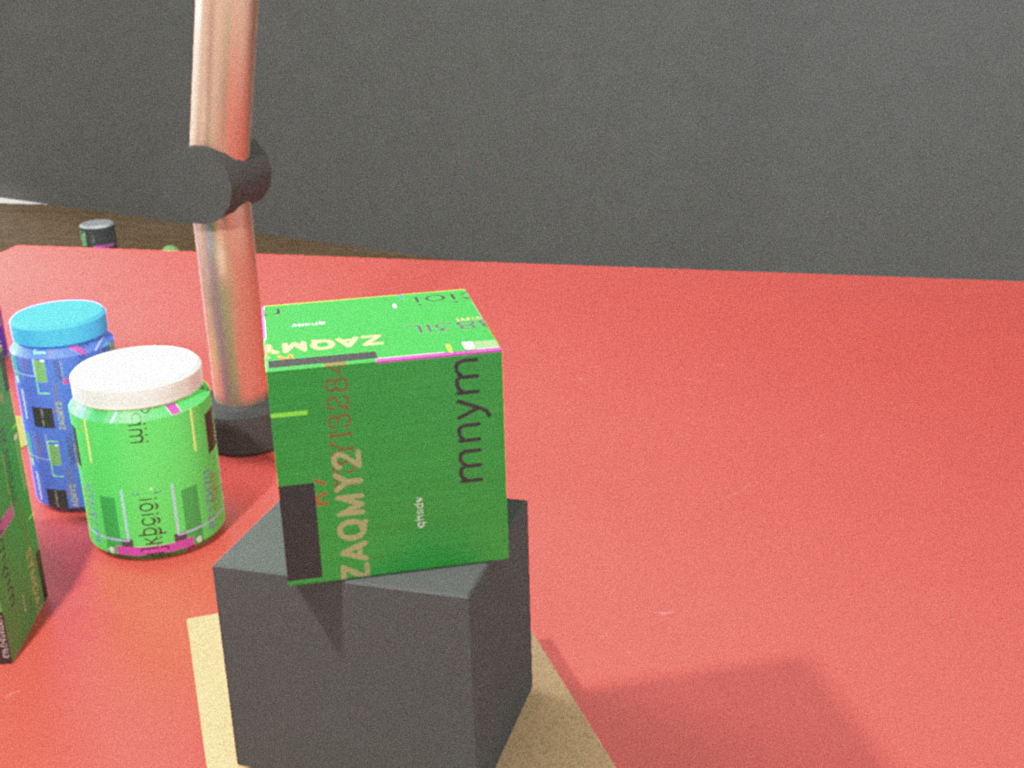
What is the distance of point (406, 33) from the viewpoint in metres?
4.508

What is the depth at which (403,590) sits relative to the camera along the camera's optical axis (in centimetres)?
43.3

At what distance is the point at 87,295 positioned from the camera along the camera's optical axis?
128.7 cm

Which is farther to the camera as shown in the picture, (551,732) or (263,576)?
(551,732)

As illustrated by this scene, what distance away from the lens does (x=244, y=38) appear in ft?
2.644

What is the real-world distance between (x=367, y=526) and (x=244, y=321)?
47.3cm

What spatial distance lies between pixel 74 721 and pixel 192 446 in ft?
0.617

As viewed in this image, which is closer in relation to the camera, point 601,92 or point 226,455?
point 226,455

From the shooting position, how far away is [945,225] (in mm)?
3747

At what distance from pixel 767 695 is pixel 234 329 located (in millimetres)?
452

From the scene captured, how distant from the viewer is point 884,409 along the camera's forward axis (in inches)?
37.36

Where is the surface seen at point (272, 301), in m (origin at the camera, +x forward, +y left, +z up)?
(1.250, 0.238, 0.082)

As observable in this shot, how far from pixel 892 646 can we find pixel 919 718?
2.42 inches

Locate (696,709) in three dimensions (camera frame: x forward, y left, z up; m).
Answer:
(0.607, -0.089, -0.157)

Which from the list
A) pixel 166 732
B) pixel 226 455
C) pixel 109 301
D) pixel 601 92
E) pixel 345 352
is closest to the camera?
pixel 345 352

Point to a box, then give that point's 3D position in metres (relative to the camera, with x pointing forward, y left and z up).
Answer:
(386, 435), at (0.423, 0.042, -0.017)

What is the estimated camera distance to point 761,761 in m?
0.569

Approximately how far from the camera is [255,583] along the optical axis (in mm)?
450
